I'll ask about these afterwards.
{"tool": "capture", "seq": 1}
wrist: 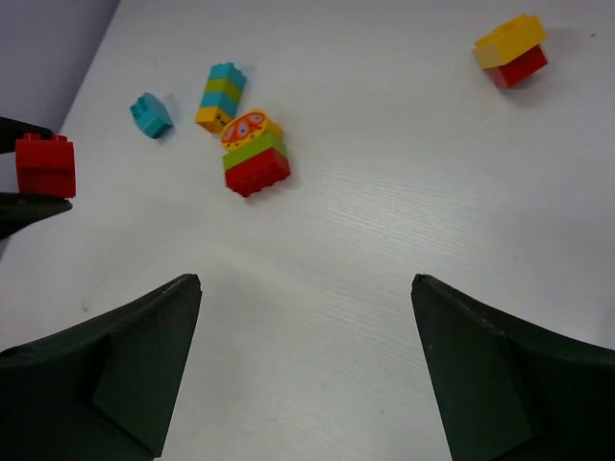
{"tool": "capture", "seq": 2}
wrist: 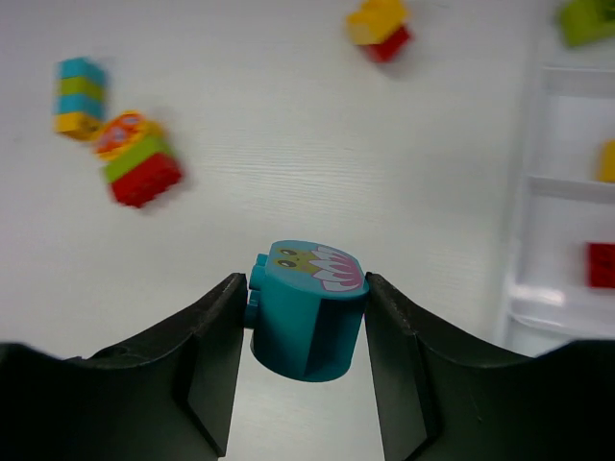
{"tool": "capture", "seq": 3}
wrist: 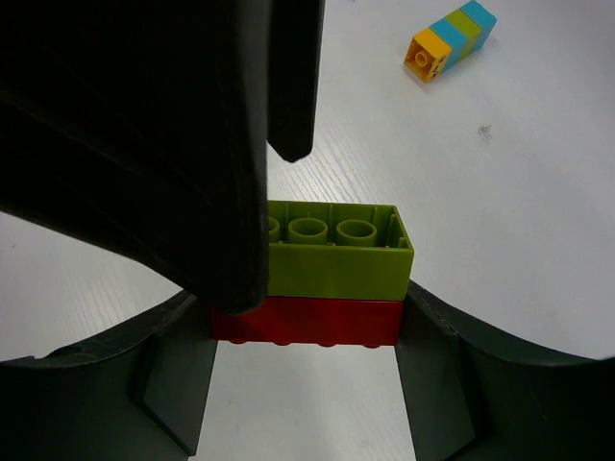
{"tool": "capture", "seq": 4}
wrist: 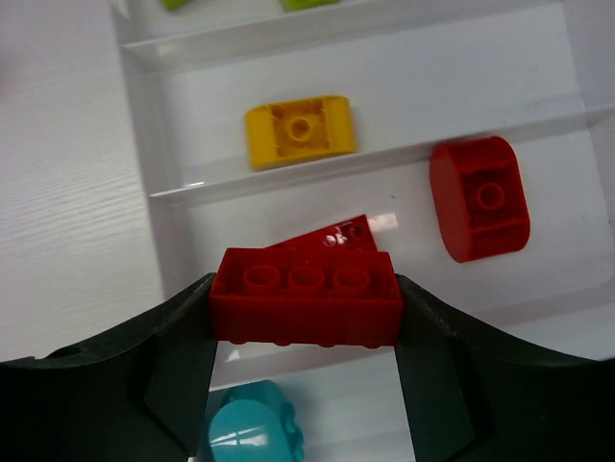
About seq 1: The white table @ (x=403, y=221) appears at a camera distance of 0.329 m.
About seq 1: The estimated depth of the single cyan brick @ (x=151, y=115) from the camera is 0.492 m.
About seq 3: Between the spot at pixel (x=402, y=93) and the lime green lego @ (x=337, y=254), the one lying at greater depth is the spot at pixel (x=402, y=93).
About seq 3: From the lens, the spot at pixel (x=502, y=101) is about 0.345 m away.
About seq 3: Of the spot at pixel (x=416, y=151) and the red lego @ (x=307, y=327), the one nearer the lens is the red lego @ (x=307, y=327).
